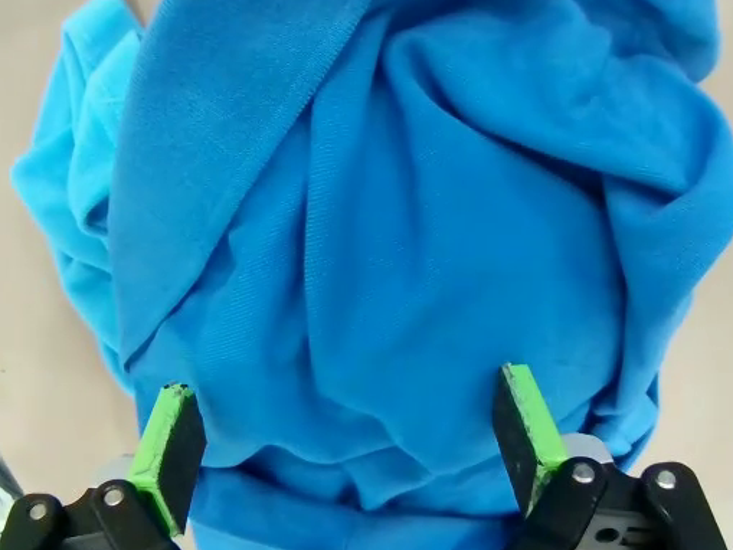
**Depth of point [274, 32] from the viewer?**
The camera is 11.1 cm from point [274, 32].

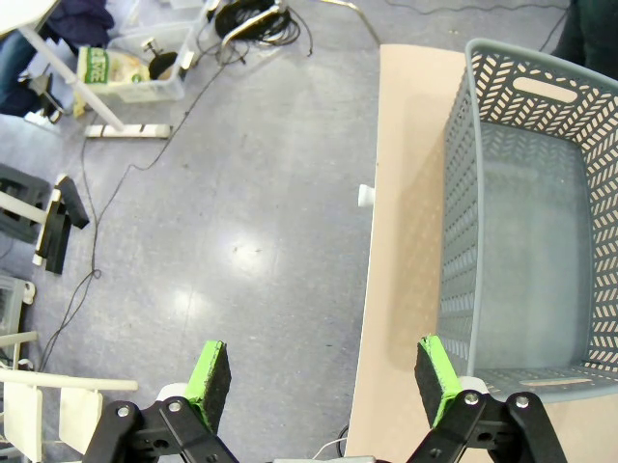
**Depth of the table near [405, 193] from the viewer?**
The camera is 36.1 cm from the table near [405, 193].

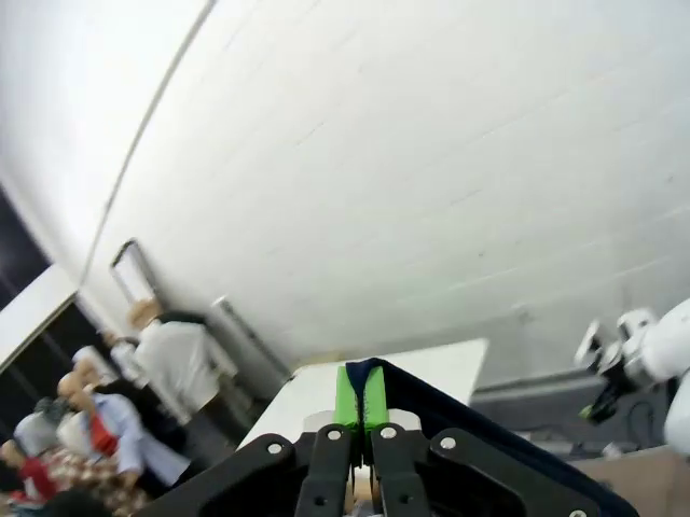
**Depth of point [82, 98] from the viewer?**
The camera is 238.4 cm from point [82, 98].

